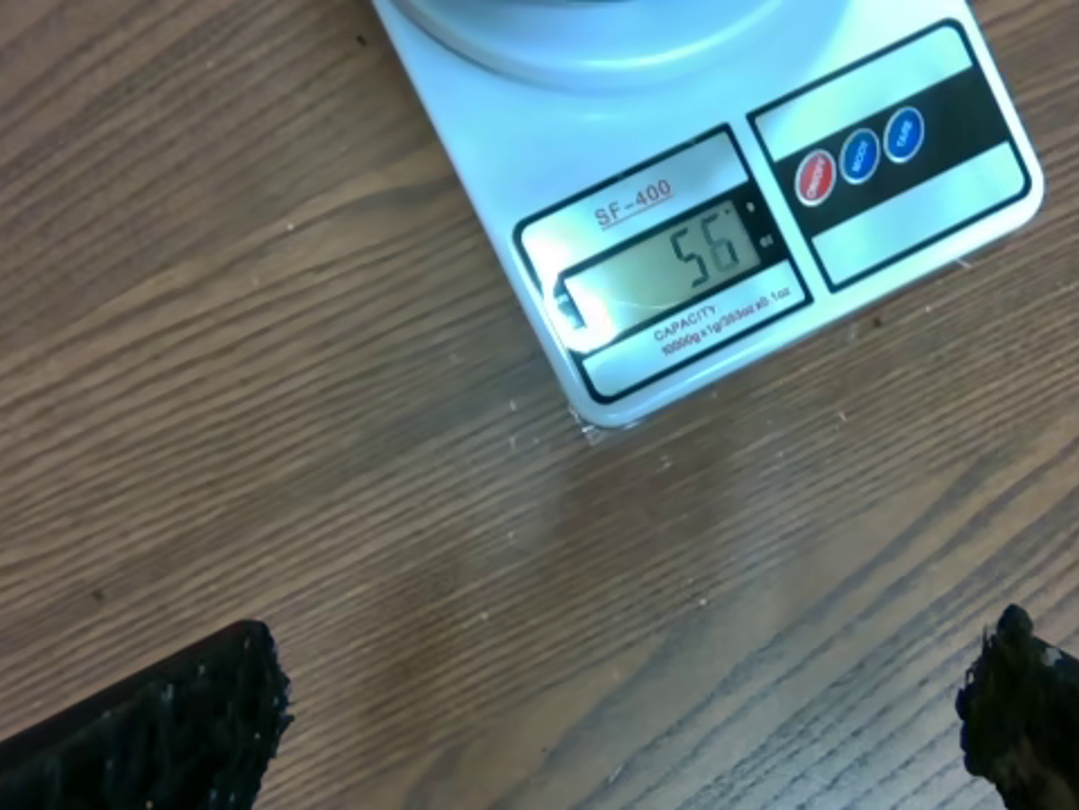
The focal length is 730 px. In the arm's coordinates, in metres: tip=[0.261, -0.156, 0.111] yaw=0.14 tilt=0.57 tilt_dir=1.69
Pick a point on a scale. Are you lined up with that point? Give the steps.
Scale: pixel (736, 158)
Going straight down, the gripper lands at: (631, 568)
Error right in the image ≈ 0.027 m
Error up in the image ≈ 0.115 m
Image right, in the arm's axes = (cos(yaw), sin(yaw)) = (cos(0.14), sin(0.14)) = (0.990, 0.140)
Image up, in the arm's axes = (-sin(yaw), cos(yaw)) = (-0.140, 0.990)
Move = error right · image right + error up · image up = 0.027 · (0.990, 0.140) + 0.115 · (-0.140, 0.990) = (0.011, 0.118) m
Goal = tip + move = (0.261, -0.156) + (0.011, 0.118) = (0.272, -0.038) m
Distance to move = √(0.011² + 0.118²) = 0.119 m
Lined up (within 0.02 m)? 0.119 ≥ 0.02, so no
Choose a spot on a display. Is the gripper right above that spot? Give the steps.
Display: pixel (635, 284)
Going straight down, the gripper lands at: (631, 568)
Error right in the image ≈ 0.000 m
Error up in the image ≈ 0.079 m
Image right, in the arm's axes = (cos(yaw), sin(yaw)) = (cos(0.14), sin(0.14)) = (0.990, 0.140)
Image up, in the arm's axes = (-sin(yaw), cos(yaw)) = (-0.140, 0.990)
Move = error right · image right + error up · image up = 0.000 · (0.990, 0.140) + 0.079 · (-0.140, 0.990) = (-0.011, 0.078) m
Goal = tip + move = (0.261, -0.156) + (-0.011, 0.078) = (0.250, -0.078) m
Distance to move = √((-0.011)² + 0.078²) = 0.079 m
Lined up (within 0.02 m)? 0.079 ≥ 0.02, so no
